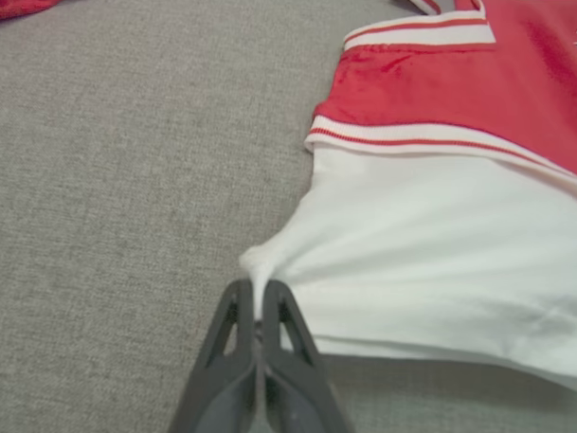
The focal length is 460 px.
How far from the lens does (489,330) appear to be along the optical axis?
0.139 m

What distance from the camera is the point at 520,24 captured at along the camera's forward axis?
0.925 feet

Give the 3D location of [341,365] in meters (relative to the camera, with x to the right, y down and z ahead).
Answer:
(0.016, 0.045, 0.138)

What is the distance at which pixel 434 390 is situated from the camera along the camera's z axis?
0.136m

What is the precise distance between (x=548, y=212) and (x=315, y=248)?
8.8cm

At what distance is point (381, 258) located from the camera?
0.146m

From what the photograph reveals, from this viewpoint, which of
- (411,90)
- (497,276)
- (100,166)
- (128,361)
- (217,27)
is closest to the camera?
(128,361)

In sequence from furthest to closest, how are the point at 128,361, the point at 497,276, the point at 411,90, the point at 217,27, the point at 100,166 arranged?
the point at 217,27, the point at 411,90, the point at 100,166, the point at 497,276, the point at 128,361

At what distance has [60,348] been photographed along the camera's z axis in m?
0.128

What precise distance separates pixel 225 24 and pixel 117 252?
164 millimetres

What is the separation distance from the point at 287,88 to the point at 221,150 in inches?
2.17

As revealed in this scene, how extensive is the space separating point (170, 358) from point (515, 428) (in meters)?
0.103

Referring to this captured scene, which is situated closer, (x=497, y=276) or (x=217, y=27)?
(x=497, y=276)

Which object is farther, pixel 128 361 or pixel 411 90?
pixel 411 90

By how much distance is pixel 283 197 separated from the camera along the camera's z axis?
17.5 centimetres

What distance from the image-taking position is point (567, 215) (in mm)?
168

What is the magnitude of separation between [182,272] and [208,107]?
0.283 ft

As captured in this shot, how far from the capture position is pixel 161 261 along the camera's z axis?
0.493ft

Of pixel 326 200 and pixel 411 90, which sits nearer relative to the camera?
pixel 326 200

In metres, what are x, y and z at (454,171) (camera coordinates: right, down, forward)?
(0.062, -0.017, 0.178)

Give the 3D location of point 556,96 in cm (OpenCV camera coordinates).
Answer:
(13.4, -6.0, 24.1)

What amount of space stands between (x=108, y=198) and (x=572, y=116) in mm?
215

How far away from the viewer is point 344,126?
199 millimetres
